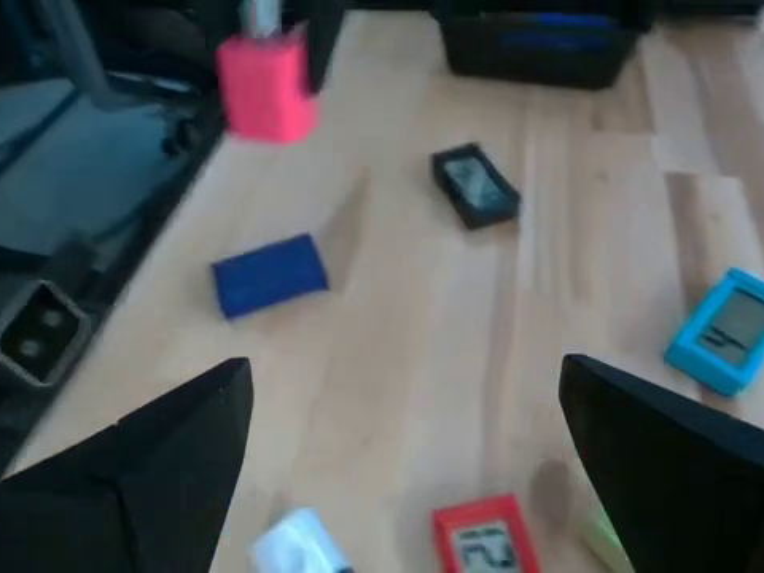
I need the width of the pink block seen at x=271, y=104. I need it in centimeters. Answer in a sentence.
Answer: A grasp on the pink block seen at x=271, y=104 requires a jaw opening of about 3.7cm.
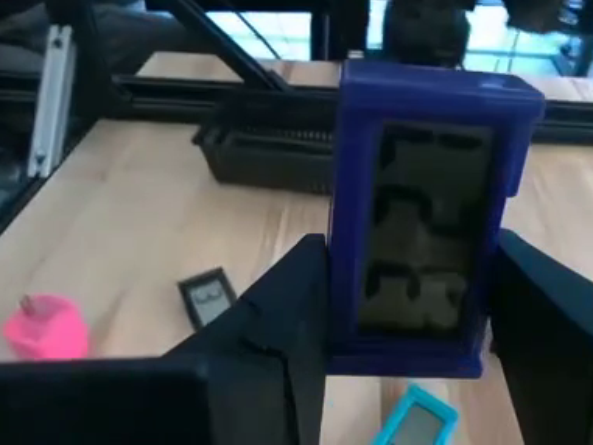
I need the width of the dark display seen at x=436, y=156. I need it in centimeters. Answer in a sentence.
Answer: A grasp on the dark display seen at x=436, y=156 requires a jaw opening of about 2.0cm.
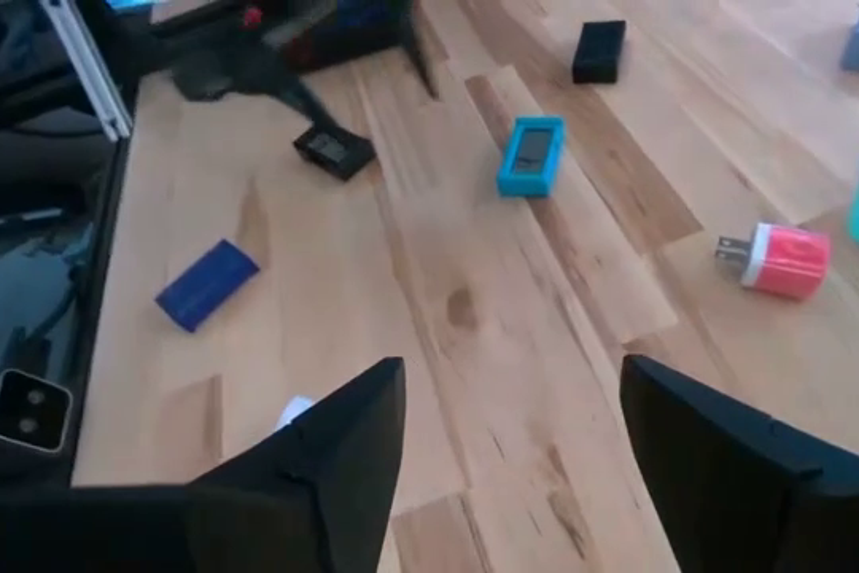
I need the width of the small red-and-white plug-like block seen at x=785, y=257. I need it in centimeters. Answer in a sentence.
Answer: A grasp on the small red-and-white plug-like block seen at x=785, y=257 requires a jaw opening of about 3.3cm.
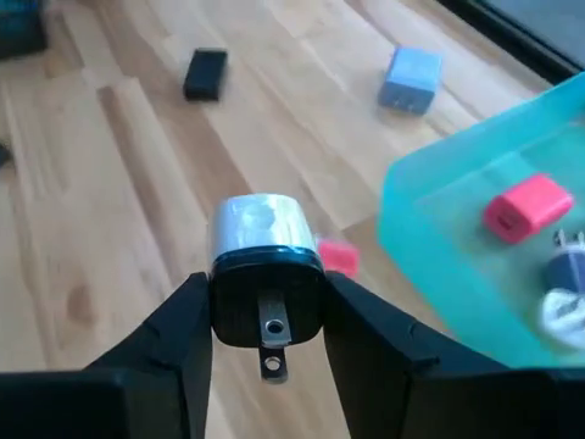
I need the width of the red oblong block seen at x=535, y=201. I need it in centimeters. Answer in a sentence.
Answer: A grasp on the red oblong block seen at x=535, y=201 requires a jaw opening of about 3.4cm.
